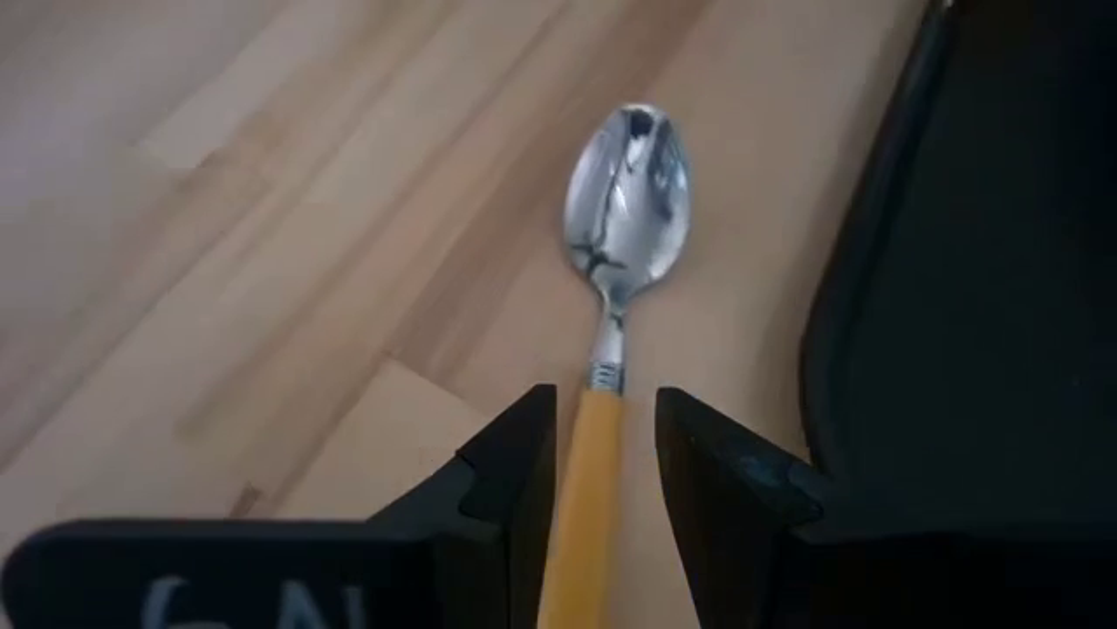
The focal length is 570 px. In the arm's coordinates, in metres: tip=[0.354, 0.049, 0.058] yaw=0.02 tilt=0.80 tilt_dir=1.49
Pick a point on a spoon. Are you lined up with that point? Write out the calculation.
Spoon: pixel (623, 193)
Where the gripper would land, going straight down: (579, 475)
Offset right in the picture ≈ 0.014 m
Offset up in the picture ≈ 0.086 m
Picture right, in the arm's axes = (cos(yaw), sin(yaw)) = (cos(0.02), sin(0.02)) = (1.000, 0.020)
Picture up, in the arm's axes = (-sin(yaw), cos(yaw)) = (-0.020, 1.000)
Move = offset right · picture right + offset up · picture up = 0.014 · (1.000, 0.020) + 0.086 · (-0.020, 1.000) = (0.012, 0.086) m
Target = tip + move = (0.354, 0.049) + (0.012, 0.086) = (0.366, 0.135) m
Length of the move = √(0.012² + 0.086²) = 0.087 m
Lined up (within 0.02 m)? 0.087 ≥ 0.02, so no
